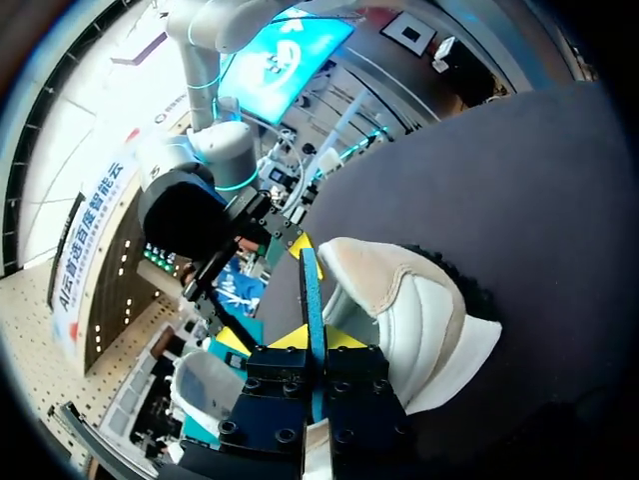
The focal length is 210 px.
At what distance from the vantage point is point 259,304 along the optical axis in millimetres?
900

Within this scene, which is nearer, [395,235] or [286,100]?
[395,235]

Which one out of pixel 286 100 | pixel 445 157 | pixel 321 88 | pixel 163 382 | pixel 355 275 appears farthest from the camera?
pixel 163 382

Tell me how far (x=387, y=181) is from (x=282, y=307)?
42.5 centimetres

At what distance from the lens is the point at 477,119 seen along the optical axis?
0.625ft

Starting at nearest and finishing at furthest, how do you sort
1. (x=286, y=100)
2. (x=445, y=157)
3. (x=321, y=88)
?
1. (x=445, y=157)
2. (x=286, y=100)
3. (x=321, y=88)

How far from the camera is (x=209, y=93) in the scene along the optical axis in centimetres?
37.8

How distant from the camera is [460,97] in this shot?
1168 mm

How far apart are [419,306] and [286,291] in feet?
1.842

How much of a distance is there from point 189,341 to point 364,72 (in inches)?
297.73

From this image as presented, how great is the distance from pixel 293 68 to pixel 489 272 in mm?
1564

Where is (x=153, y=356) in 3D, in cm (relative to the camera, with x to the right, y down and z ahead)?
(-529.0, 358.3, 452.9)

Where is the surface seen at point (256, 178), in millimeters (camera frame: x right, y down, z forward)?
(-114, -122, 365)

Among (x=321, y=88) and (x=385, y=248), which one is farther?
(x=321, y=88)

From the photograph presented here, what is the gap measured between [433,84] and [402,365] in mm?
2100

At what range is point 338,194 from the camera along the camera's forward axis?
2.070 feet

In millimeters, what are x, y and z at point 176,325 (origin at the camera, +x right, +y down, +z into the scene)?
(-5133, 2918, 6015)

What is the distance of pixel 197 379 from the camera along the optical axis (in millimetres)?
101

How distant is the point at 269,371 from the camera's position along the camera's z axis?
0.071 meters

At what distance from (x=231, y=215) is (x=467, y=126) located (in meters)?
0.326

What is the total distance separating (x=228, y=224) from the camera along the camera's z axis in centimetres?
18.3

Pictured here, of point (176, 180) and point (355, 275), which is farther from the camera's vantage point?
point (176, 180)

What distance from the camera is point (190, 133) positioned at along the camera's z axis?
28.4 centimetres
